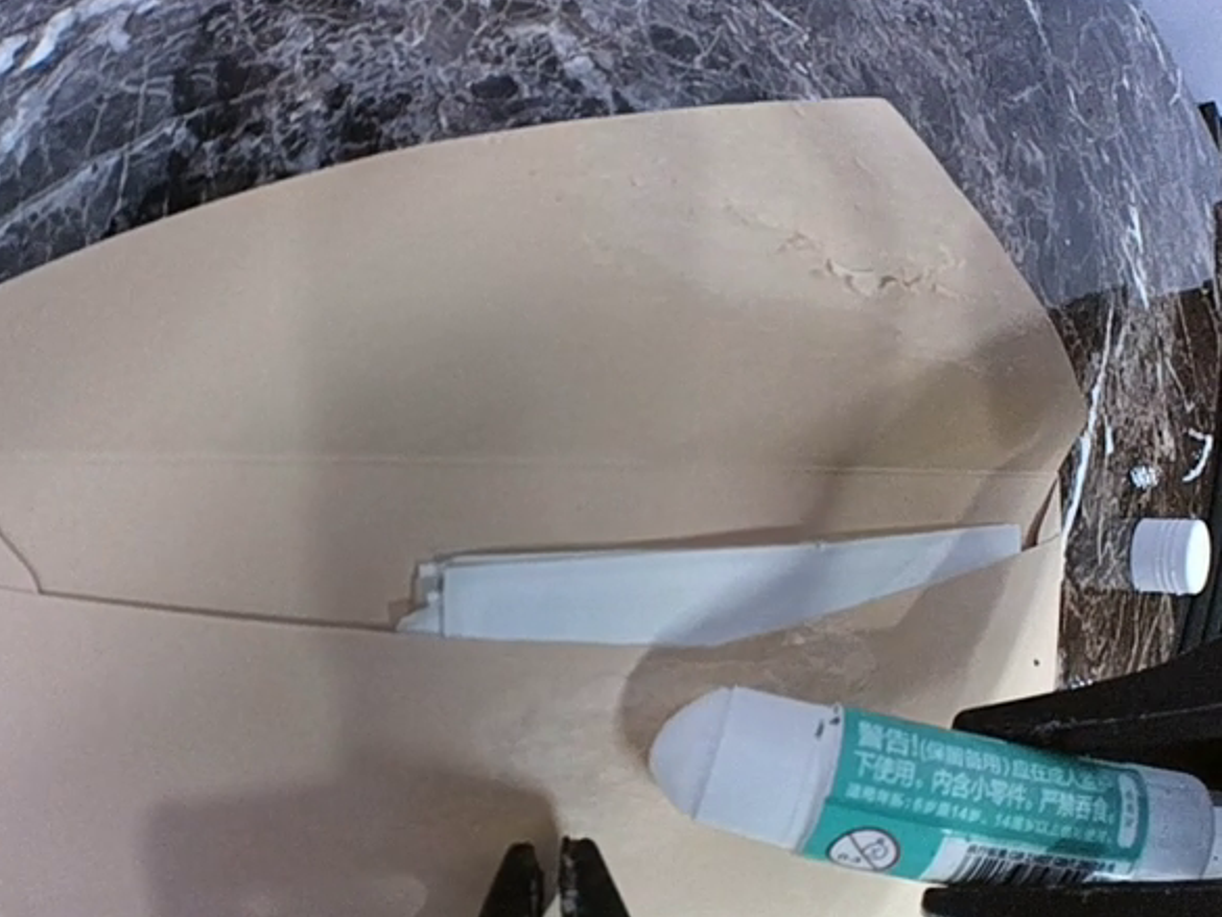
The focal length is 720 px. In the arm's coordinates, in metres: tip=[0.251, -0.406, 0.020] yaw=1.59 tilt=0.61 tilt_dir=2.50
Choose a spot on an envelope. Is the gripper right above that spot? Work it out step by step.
Envelope: pixel (303, 404)
Where the gripper would land: (539, 855)
Gap right in the picture ≈ -0.032 m
Gap up in the picture ≈ 0.065 m
Picture right, in the arm's axes = (cos(yaw), sin(yaw)) = (cos(1.59), sin(1.59)) = (-0.019, 1.000)
Picture up, in the arm's axes = (-sin(yaw), cos(yaw)) = (-1.000, -0.019)
Move = gap right × picture right + gap up × picture up = -0.032 × (-0.019, 1.000) + 0.065 × (-1.000, -0.019) = (-0.064, -0.033) m
Goal = tip + move = (0.251, -0.406) + (-0.064, -0.033) = (0.187, -0.439) m
Distance to move = √((-0.064)² + (-0.033)²) = 0.072 m
Lined up (within 0.02 m)? 0.072 ≥ 0.02, so no
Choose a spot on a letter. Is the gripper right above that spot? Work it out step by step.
Letter: pixel (721, 592)
Where the gripper would land: (539, 855)
Gap right in the picture ≈ 0.031 m
Gap up in the picture ≈ 0.037 m
Picture right, in the arm's axes = (cos(yaw), sin(yaw)) = (cos(1.59), sin(1.59)) = (-0.019, 1.000)
Picture up, in the arm's axes = (-sin(yaw), cos(yaw)) = (-1.000, -0.019)
Move = gap right × picture right + gap up × picture up = 0.031 × (-0.019, 1.000) + 0.037 × (-1.000, -0.019) = (-0.038, 0.030) m
Goal = tip + move = (0.251, -0.406) + (-0.038, 0.030) = (0.213, -0.376) m
Distance to move = √((-0.038)² + 0.030²) = 0.048 m
Lined up (within 0.02 m)? 0.048 ≥ 0.02, so no
